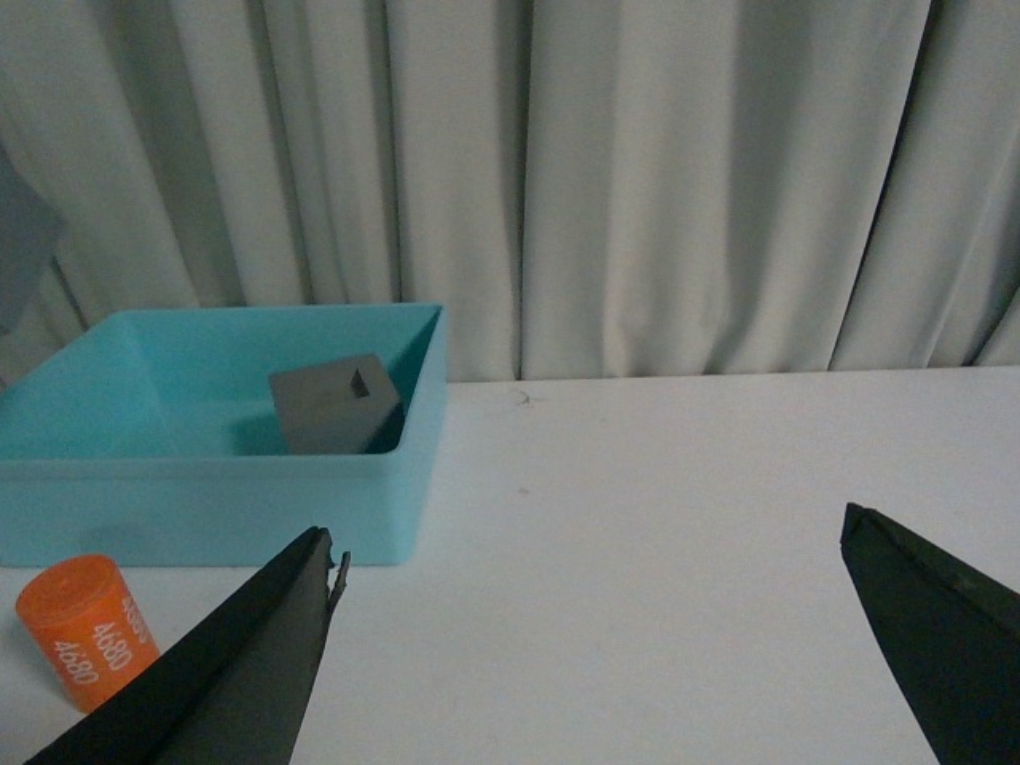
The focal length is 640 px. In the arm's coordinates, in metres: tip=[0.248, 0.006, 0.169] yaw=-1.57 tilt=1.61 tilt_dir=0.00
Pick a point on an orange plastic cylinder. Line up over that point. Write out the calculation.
Orange plastic cylinder: at (80, 612)
Where the gripper would land: below the picture
Error right in the picture: about -0.234 m
Error up in the picture: about 0.153 m
Picture right, in the arm's axes = (cos(yaw), sin(yaw)) = (cos(-1.57), sin(-1.57)) = (0.001, -1.000)
Picture up, in the arm's axes = (-sin(yaw), cos(yaw)) = (1.000, 0.001)
Move = error right * picture right + error up * picture up = -0.234 * (0.001, -1.000) + 0.153 * (1.000, 0.001) = (0.153, 0.234) m
Goal = tip + move = (0.248, 0.006) + (0.153, 0.234) = (0.401, 0.240) m
Distance to move = sqrt(0.153^2 + 0.234^2) = 0.280 m
Already lined up (within 0.02 m)? 0.280 >= 0.02, so no
